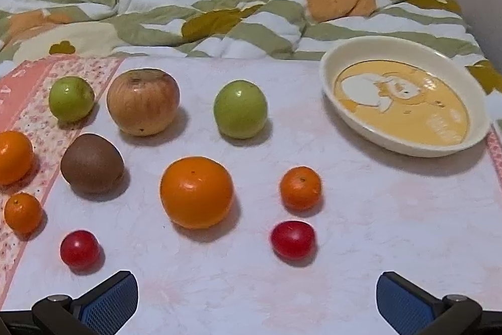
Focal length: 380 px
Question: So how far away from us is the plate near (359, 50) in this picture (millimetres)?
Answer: 434

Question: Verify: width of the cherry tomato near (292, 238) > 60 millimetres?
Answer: no

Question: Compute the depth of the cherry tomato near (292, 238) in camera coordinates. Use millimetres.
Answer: 278

